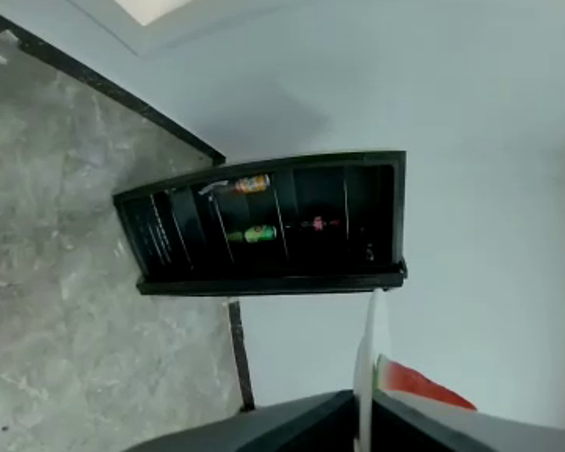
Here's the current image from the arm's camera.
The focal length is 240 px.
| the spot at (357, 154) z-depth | 61cm |
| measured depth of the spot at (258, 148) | 150cm |
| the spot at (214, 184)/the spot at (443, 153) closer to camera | the spot at (214, 184) |
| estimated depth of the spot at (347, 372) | 118cm |
